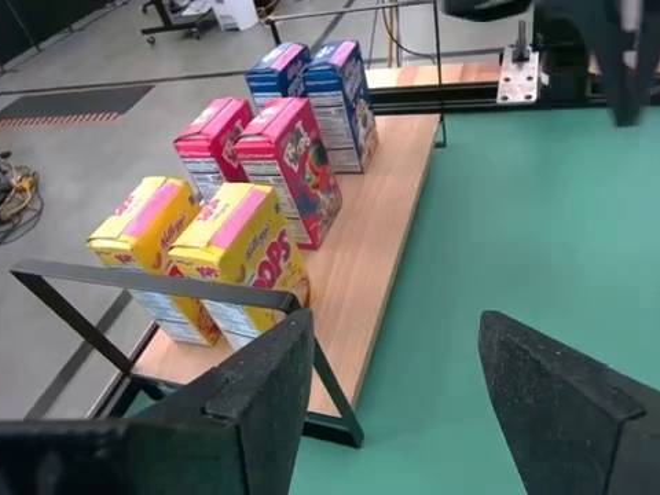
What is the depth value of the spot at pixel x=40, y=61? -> Approximately 453 cm.
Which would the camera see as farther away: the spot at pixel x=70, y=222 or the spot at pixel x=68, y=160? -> The spot at pixel x=68, y=160 is the more distant one.
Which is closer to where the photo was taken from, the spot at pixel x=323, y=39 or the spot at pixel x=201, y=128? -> The spot at pixel x=201, y=128 is nearer.
